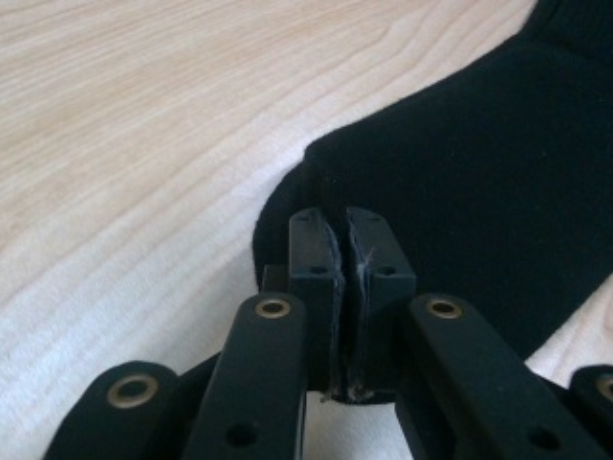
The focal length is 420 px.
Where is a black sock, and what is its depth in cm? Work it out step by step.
Position in the image: (527, 167)
Edges: (444, 80), (581, 304)
Apparent span = √((581 − 444)² + (304 − 80)²) = 263 px
Physical span ≈ 9.4 cm
Distance = focal length × physical span / apparent span = 420 × 9.4 / 263 = 15.0 cm
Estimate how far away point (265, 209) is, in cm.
12.3
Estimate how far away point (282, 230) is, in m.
0.109
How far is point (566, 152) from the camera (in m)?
0.146
